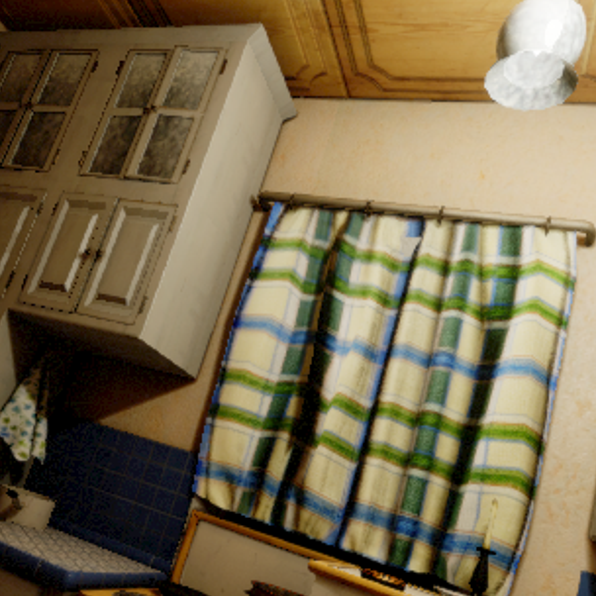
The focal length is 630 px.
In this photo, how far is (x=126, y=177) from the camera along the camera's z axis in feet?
7.70

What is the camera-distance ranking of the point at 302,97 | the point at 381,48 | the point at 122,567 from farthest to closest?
the point at 302,97, the point at 381,48, the point at 122,567

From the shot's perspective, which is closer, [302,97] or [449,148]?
[449,148]

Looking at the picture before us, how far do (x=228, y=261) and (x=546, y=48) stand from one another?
4.64 feet

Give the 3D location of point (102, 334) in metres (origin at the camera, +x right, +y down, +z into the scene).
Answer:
(-0.70, 0.13, 2.17)

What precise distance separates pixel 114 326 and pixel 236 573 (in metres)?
0.96

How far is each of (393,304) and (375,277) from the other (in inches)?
5.0

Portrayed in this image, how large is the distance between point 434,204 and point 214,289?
924 millimetres

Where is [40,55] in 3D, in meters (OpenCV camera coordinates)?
(-1.17, -1.08, 2.79)

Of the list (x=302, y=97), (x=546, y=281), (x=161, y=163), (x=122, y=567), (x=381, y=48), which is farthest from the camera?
(x=302, y=97)

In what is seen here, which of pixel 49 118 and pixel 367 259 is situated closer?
pixel 367 259

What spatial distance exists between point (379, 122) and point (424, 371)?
1.14m

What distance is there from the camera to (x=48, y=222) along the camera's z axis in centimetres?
239

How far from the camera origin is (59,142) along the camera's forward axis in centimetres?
254

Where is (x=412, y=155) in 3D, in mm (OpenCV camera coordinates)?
(450, -570, 2680)

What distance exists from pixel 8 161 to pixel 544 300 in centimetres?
214

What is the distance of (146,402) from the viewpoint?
2537 millimetres

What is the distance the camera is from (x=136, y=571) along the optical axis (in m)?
2.01

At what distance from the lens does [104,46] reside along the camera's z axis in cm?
270

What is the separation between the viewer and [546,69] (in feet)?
5.65

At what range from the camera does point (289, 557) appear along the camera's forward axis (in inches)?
82.8

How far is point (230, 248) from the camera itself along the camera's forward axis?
8.55ft

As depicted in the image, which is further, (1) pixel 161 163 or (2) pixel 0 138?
(2) pixel 0 138
